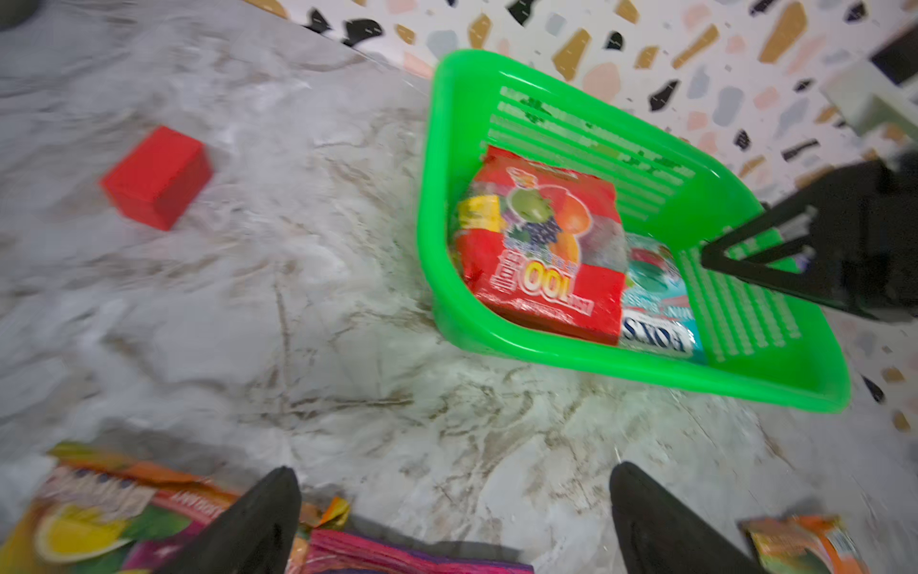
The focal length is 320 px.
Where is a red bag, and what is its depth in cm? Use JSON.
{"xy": [540, 246], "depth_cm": 24.4}
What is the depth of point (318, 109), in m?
0.312
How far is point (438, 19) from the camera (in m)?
0.373
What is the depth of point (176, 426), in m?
0.174
